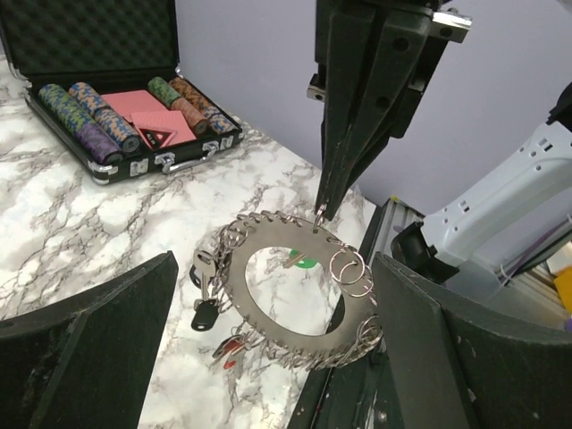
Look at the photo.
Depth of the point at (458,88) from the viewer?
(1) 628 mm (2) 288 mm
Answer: 1
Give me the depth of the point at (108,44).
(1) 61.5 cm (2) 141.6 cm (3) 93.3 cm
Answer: 1
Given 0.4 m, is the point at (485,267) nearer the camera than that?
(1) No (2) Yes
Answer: 1
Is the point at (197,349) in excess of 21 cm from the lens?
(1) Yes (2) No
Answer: 1
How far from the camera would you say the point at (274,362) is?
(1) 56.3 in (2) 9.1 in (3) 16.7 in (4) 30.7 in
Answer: 3
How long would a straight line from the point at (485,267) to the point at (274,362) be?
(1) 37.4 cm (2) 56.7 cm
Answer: 2
